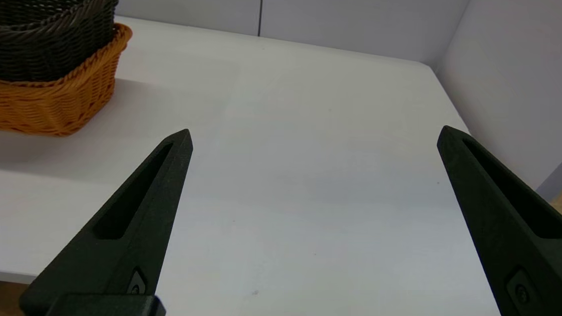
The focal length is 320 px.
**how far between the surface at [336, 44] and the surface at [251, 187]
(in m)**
Roughly 0.454 metres.

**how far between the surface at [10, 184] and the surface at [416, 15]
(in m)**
Roughly 0.681 metres.

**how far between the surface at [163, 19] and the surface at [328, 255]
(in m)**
Roughly 0.612 metres.

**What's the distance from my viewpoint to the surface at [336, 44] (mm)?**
Roughly 673 millimetres.

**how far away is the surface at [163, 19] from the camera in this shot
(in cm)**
Roughly 67.3 centimetres.

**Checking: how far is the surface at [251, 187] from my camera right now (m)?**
Roughly 0.340 metres.

